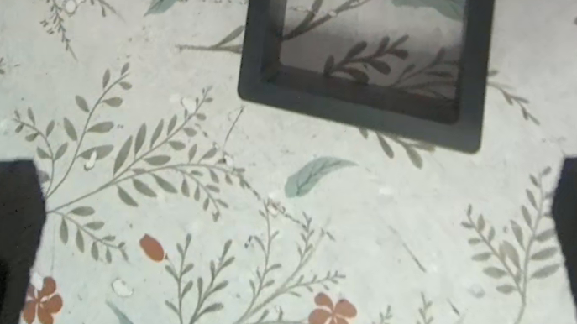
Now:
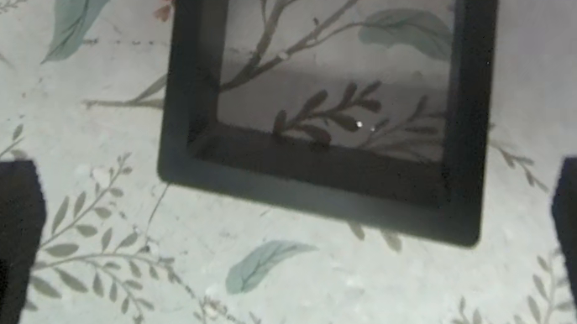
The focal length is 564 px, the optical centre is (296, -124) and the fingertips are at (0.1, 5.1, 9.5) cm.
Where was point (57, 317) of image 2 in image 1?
[153, 212]
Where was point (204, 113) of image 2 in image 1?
[270, 56]
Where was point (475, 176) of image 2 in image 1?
[479, 103]
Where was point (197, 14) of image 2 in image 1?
out of view
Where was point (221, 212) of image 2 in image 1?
[282, 134]
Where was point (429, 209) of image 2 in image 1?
[443, 124]
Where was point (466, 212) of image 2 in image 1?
[471, 126]
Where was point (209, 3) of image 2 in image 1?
out of view
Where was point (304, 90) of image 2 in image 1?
[348, 41]
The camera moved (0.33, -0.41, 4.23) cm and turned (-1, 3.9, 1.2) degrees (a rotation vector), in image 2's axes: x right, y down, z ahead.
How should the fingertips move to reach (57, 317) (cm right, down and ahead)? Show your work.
In image 1: (153, 212)
Lens distortion: small
Without the rotation = (153, 212) rotated by (1, -3.9, -1.2) degrees = (120, 208)
Disparity in y = 208 - 317 = -109 px
Pixels from centre = 208 - (-124) = 332 px
Depth = (focal length × move down - pixels from centre × move ahead) / disparity = (564 × (-0.41) - 332 × 4.23) / (-109) = (-231.24 - 1404.36) / (-109) = -1635.6 / (-109) = 15.0 cm
Right of the camera ≈ -6.4 cm
Down from the camera ≈ 11.0 cm
From the fingertips = (right, down, depth) - fingertips = (-6.4, 11.0, 15.0) - (0.1, 5.1, 9.5) = (-6.5, 5.9, 5.5) cm
Would the fingertips close on that exact spot? no
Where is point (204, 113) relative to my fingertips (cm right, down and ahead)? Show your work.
In image 1: (270, 56)
Lens distortion: small
Without the rotation = (270, 56) rotated by (1, -3.9, -1.2) degrees = (235, 47)
Disparity in y = 47 - 113 = -66 px
Pixels from centre = 47 - (-124) = 171 px
Depth = (focal length × move down - pixels from centre × move ahead) / disparity = (564 × (-0.41) - 171 × 4.23) / (-66) = (-231.24 - 723.33) / (-66) = -954.57 / (-66) = 14.5 cm
Right of the camera ≈ -2.4 cm
Down from the camera ≈ 5.7 cm
From the fingertips = (right, down, depth) - fingertips = (-2.4, 5.7, 14.5) - (0.1, 5.1, 9.5) = (-2.5, 0.6, 5.0) cm
Would the fingertips close on that exact spot? no
